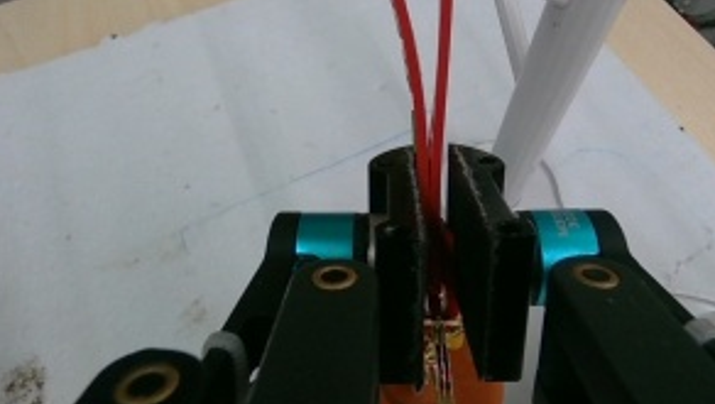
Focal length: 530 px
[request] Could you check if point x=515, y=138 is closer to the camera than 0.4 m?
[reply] Yes.
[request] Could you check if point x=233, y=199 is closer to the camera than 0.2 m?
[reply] No.
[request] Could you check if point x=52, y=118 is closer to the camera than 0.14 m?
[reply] No.
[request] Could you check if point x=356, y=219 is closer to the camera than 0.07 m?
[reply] No.
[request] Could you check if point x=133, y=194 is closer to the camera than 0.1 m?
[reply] No.
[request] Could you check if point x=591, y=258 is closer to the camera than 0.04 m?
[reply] No.
